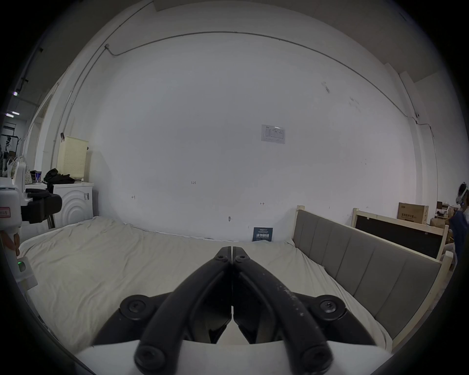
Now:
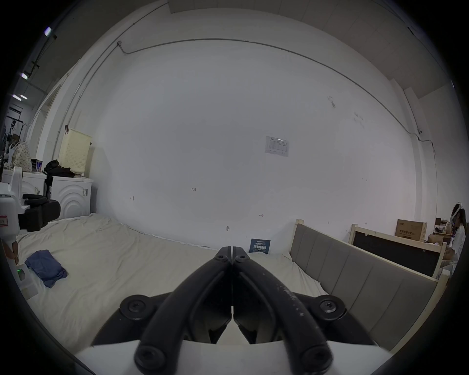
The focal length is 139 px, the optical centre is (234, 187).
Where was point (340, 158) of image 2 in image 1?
[337, 142]
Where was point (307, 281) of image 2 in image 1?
[311, 265]
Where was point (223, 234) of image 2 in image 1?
[225, 224]
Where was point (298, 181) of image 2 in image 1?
[296, 167]
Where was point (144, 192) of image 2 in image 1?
[144, 190]
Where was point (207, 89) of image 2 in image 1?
[199, 83]
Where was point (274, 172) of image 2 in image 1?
[272, 160]
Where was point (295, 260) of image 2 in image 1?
[298, 245]
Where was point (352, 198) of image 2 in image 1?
[352, 182]
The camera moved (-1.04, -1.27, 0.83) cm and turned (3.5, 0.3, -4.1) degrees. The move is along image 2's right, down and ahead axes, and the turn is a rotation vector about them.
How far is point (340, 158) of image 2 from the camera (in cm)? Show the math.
In image 1: (337, 142)
Lens distortion: too large to triangulate
Estimated depth ≈ 122.4 cm
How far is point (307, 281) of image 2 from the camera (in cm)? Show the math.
In image 1: (311, 265)
Lens distortion: too large to triangulate
Estimated depth ≈ 60.9 cm
